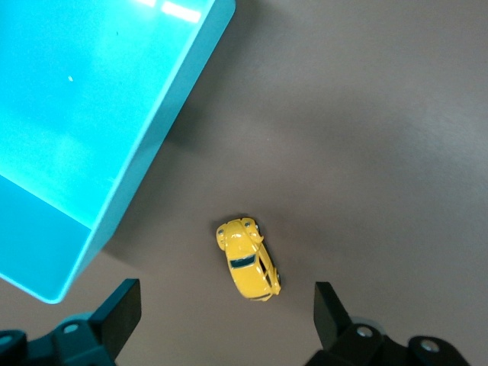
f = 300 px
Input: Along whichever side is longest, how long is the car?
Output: 0.101 meters
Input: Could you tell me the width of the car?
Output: 0.047 meters
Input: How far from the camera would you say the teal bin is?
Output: 0.289 meters
